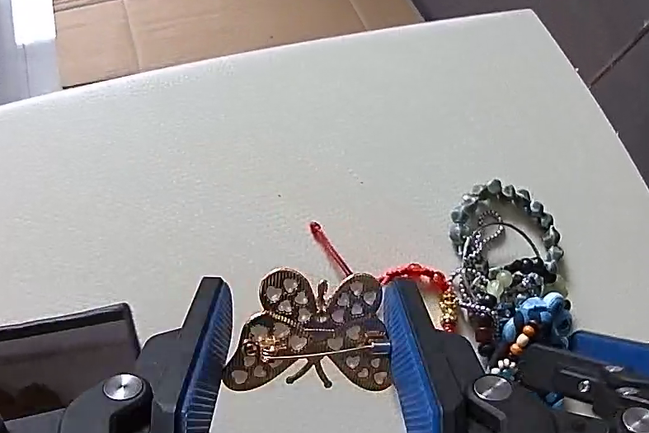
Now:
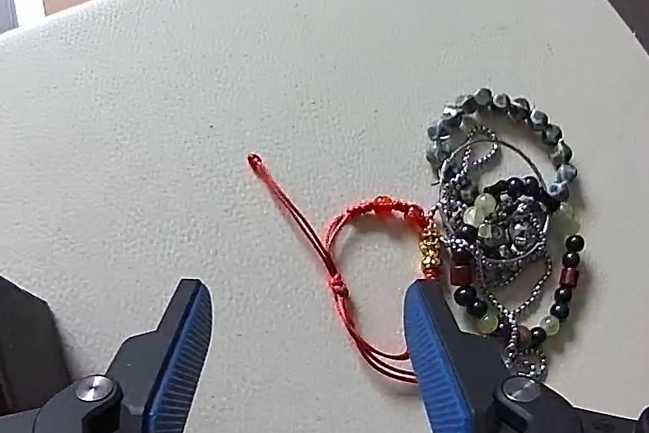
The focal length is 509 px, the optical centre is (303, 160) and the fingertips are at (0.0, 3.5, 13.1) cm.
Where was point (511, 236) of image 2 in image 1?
[516, 303]
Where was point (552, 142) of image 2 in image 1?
[544, 227]
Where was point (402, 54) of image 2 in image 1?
[430, 146]
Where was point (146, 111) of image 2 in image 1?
[199, 169]
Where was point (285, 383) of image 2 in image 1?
[327, 408]
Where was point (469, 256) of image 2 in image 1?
[490, 320]
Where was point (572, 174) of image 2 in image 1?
[559, 254]
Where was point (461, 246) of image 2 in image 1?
[484, 311]
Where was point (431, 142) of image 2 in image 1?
[454, 224]
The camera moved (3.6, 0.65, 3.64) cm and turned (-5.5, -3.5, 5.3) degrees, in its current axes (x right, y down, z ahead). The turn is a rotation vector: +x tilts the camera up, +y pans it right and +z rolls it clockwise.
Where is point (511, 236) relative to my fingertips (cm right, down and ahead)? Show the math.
Same point in image 1: (516, 303)
Lens distortion: too large to triangulate
Estimated depth ≈ 18.1 cm
Right of the camera ≈ 7.9 cm
Down from the camera ≈ 2.9 cm
From the fingertips = (right, down, depth) - fingertips = (7.9, 2.9, 18.1) - (0.0, 3.5, 13.1) = (7.9, -0.6, 5.0) cm
If I closed now, would that point be between the fingertips? no
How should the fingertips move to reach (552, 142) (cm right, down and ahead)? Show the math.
Same point in image 1: (544, 227)
Lens distortion: too large to triangulate
Estimated depth ≈ 20.5 cm
Right of the camera ≈ 10.9 cm
Down from the camera ≈ -0.8 cm
From the fingertips = (right, down, depth) - fingertips = (10.9, -0.8, 20.5) - (0.0, 3.5, 13.1) = (10.9, -4.3, 7.4) cm
If I closed now, would that point be between the fingertips? no
